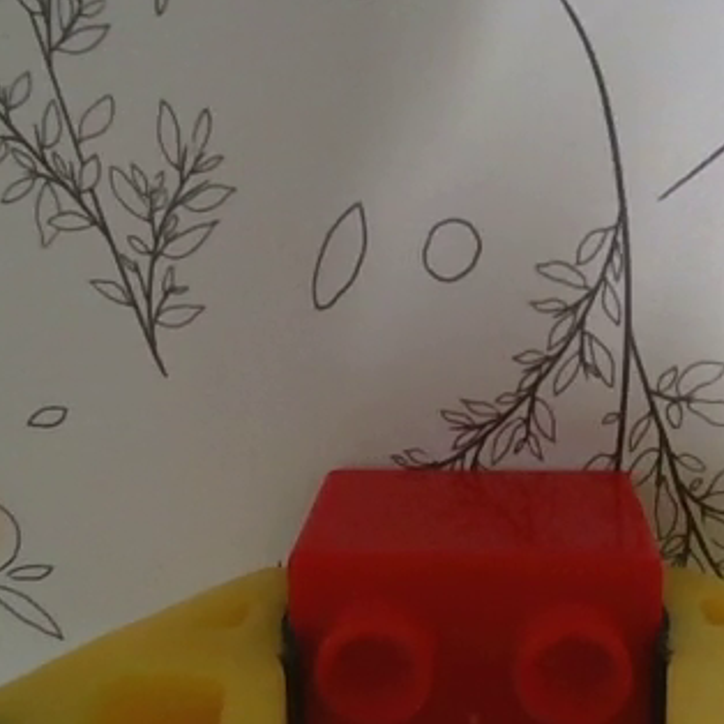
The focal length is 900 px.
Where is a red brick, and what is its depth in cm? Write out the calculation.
Pixel: (476, 579)
Edges: (296, 657), (658, 657)
Size in the image = 658 − 296 = 362 px
Actual size ≈ 3.1 cm
Depth = focal length × actual size ÷ size in the image = 900 × 3.1 ÷ 362 = 7.7 cm
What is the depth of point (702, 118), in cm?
8.5
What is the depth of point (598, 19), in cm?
8.4
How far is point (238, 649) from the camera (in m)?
0.075
